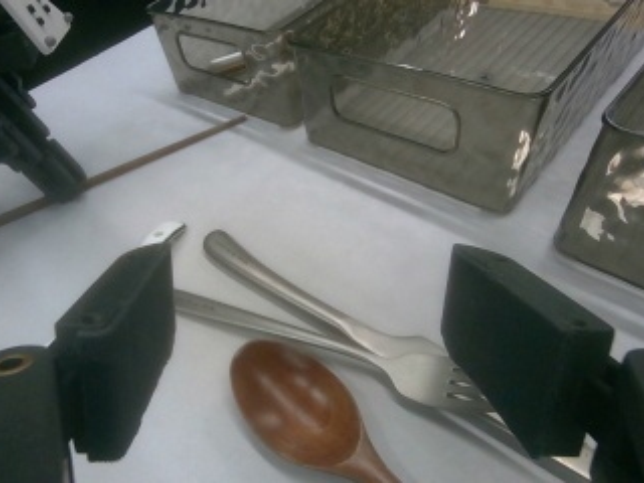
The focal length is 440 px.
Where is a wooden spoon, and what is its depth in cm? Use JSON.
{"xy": [294, 399], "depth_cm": 17.8}
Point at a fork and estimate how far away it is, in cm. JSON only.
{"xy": [236, 260], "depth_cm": 25.9}
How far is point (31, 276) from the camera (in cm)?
28.7
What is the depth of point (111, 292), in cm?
7.8
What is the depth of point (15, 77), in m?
0.297
